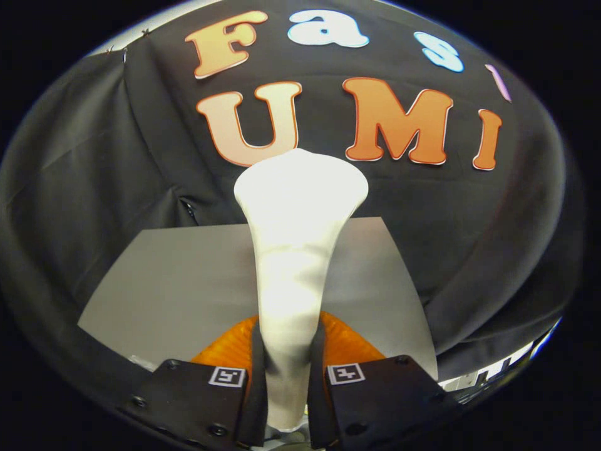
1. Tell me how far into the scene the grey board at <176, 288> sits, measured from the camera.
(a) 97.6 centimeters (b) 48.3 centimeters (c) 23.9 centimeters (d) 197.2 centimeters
(c)
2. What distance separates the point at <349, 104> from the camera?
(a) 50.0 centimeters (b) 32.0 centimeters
(a)
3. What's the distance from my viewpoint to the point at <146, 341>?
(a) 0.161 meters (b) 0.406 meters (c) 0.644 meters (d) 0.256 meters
(a)
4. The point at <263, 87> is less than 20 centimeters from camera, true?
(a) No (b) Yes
(a)
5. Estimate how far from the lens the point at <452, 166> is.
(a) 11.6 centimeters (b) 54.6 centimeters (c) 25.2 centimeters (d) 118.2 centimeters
(b)
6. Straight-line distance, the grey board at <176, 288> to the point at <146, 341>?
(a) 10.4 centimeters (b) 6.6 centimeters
(a)
